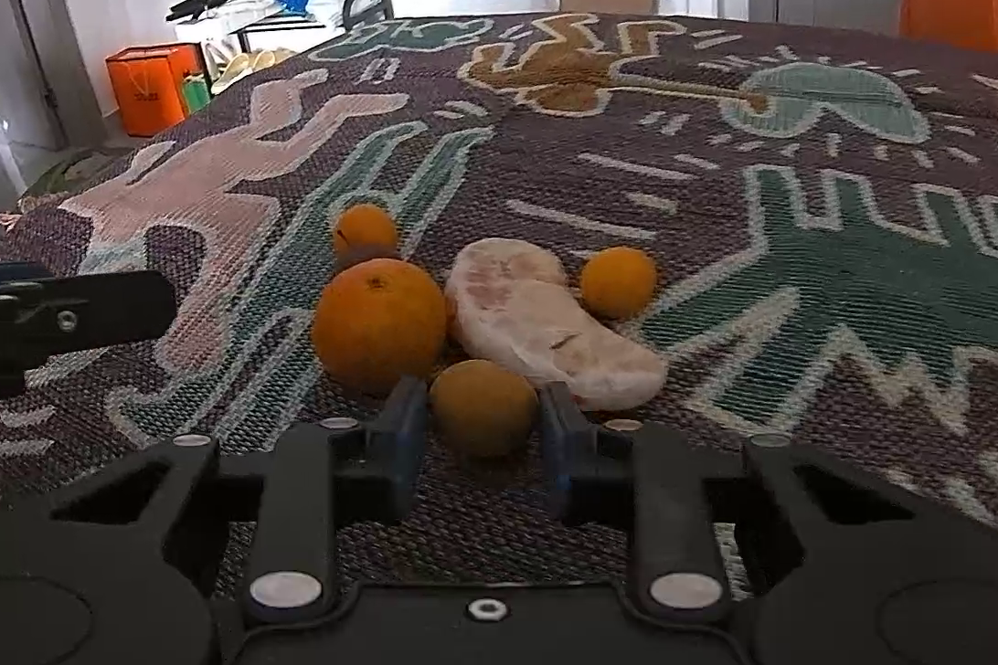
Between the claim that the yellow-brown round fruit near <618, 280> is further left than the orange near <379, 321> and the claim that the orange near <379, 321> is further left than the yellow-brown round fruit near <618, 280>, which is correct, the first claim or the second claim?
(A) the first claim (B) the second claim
(B)

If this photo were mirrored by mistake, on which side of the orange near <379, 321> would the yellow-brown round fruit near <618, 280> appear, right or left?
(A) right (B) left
(B)

